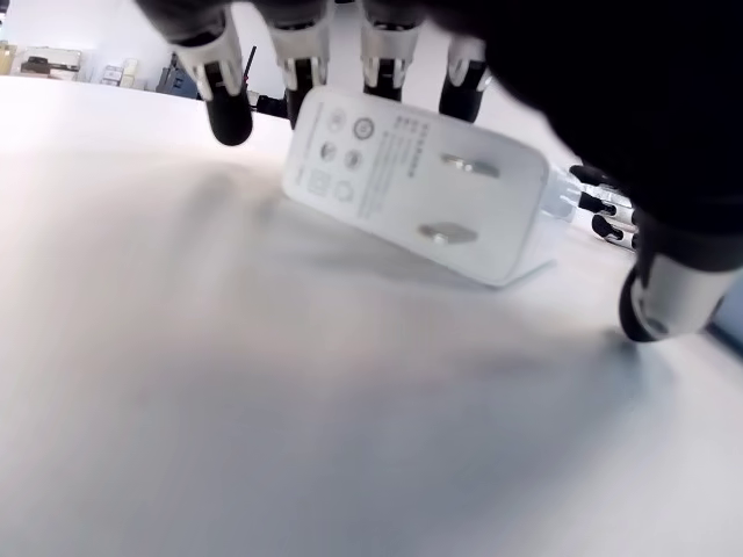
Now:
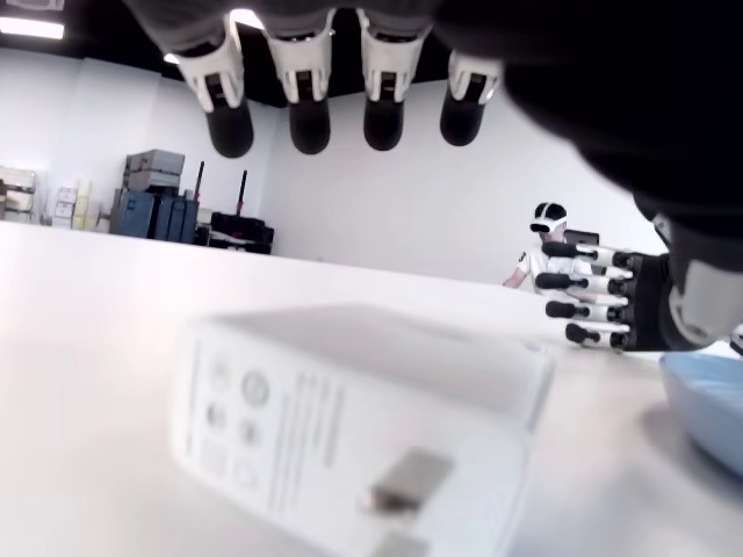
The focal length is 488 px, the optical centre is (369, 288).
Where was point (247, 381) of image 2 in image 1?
[358, 123]
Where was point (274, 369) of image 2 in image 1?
[380, 114]
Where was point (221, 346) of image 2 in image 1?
[341, 101]
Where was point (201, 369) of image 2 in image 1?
[322, 118]
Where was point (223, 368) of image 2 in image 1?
[341, 116]
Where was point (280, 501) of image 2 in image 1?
[368, 210]
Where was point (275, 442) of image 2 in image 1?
[373, 164]
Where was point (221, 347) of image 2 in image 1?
[341, 102]
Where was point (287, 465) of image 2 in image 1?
[379, 180]
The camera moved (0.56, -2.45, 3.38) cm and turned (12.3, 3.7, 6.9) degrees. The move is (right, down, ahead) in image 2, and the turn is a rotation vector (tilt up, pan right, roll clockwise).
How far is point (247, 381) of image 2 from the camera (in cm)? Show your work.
Same point in image 1: (358, 123)
Lens distortion: too large to triangulate
Depth ≈ 6.4 cm
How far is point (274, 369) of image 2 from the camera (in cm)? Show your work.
Same point in image 1: (380, 114)
Lens distortion: too large to triangulate
Depth ≈ 6.2 cm
